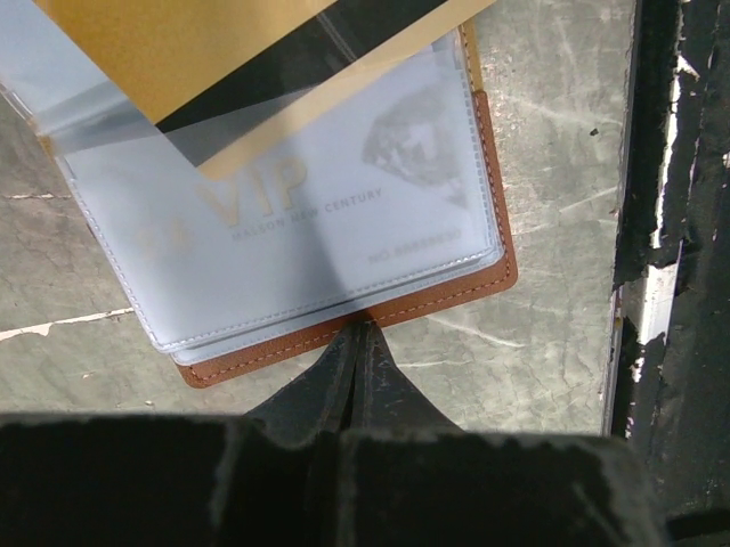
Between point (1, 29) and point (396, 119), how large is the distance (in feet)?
0.27

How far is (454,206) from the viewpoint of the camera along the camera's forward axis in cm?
12.4

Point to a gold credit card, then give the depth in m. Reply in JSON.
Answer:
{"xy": [230, 46], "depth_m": 0.103}

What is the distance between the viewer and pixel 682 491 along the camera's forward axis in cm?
20.2

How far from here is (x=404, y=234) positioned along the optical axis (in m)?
0.13

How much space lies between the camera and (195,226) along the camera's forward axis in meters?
0.12

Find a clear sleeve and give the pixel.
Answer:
(299, 228)

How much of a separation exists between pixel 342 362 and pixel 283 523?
0.192 feet

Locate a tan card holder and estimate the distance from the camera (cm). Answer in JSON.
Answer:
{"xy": [447, 299], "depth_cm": 14.5}

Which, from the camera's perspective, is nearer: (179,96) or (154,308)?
(179,96)

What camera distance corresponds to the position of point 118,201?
11.8cm

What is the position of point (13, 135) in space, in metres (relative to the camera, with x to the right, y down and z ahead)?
(-0.083, -0.033, 0.118)

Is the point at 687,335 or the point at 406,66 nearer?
the point at 406,66

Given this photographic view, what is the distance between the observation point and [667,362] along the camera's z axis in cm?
16.8

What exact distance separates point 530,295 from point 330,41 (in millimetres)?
94

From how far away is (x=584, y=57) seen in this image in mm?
121

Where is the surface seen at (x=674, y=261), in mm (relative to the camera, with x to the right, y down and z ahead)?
(97, -4, 149)

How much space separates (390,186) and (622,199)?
7.1 centimetres

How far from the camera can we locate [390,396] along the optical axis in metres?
0.09

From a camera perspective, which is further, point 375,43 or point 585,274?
point 585,274
